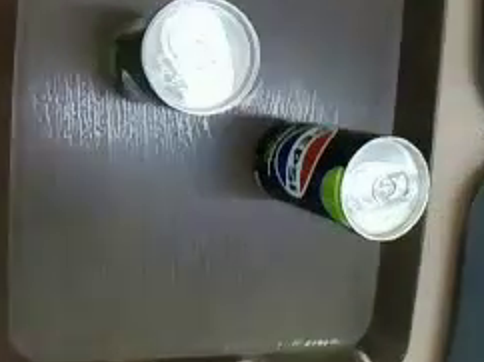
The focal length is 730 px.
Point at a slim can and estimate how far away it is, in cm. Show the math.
Position in the image: (365, 183)
Edge pixels: (334, 221), (349, 130)
Size in pixels = √((349 − 334)² + (221 − 130)²) = 92 px
Actual size ≈ 4.6 cm
Depth = focal length × actual size ÷ size in pixels = 730 × 4.6 ÷ 92 = 36.5 cm
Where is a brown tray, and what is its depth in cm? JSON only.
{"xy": [151, 285], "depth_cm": 44.7}
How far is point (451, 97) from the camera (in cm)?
48.6
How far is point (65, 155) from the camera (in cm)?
41.1
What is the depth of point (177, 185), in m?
0.437
